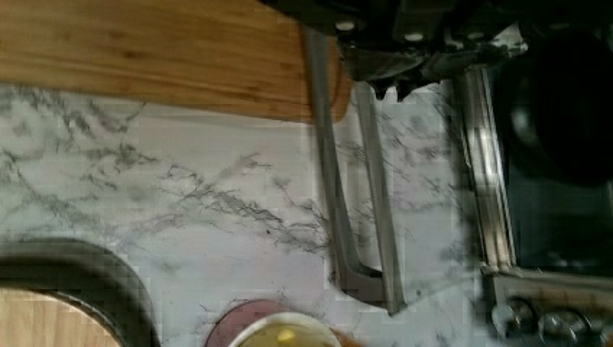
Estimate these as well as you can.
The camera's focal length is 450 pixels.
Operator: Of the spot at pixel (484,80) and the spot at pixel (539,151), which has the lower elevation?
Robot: the spot at pixel (484,80)
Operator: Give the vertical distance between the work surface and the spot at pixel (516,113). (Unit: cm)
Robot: around 7.1 centimeters
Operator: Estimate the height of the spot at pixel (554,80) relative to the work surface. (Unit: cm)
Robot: around 7.0 centimeters
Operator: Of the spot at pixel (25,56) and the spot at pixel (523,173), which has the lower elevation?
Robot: the spot at pixel (25,56)
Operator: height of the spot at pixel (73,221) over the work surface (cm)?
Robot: around 0.0 centimeters
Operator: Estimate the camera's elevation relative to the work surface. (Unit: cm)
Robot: around 42.4 centimeters
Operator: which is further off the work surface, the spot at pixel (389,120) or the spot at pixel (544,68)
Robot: the spot at pixel (544,68)
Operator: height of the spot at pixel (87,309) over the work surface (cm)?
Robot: around 16.4 centimeters
